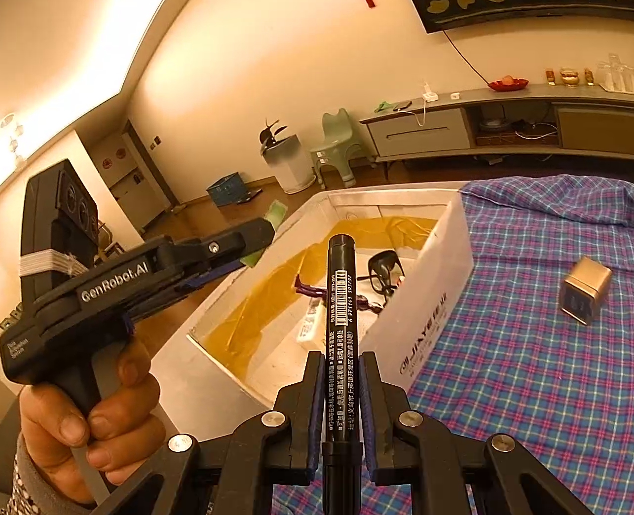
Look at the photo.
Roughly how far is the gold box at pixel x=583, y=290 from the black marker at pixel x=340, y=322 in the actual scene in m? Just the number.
0.3
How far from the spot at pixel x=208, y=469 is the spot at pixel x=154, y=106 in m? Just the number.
4.7
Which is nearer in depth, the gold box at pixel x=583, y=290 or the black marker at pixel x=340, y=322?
black marker
